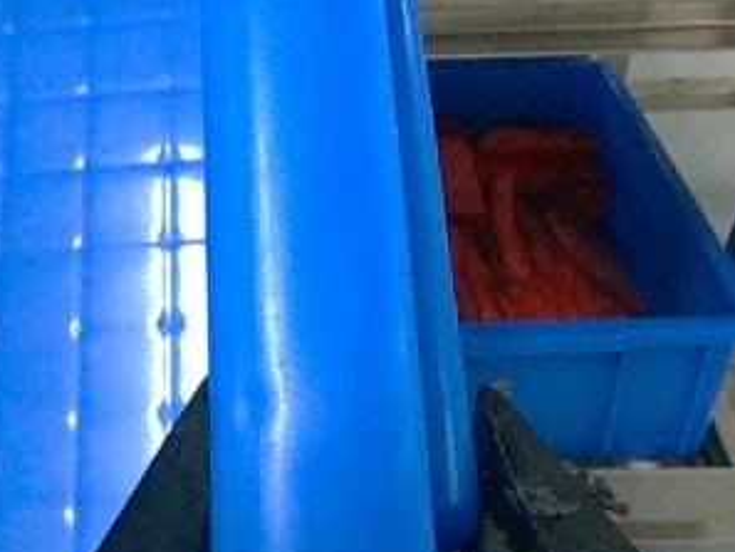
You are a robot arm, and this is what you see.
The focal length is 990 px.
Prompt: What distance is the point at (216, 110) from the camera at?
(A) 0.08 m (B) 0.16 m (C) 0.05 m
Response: (A) 0.08 m

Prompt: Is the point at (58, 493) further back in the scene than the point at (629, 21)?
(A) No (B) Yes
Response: (A) No

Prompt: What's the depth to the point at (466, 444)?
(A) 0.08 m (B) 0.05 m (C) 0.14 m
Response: (A) 0.08 m

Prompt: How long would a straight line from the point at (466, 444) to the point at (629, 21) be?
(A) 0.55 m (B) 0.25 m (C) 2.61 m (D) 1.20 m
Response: (A) 0.55 m

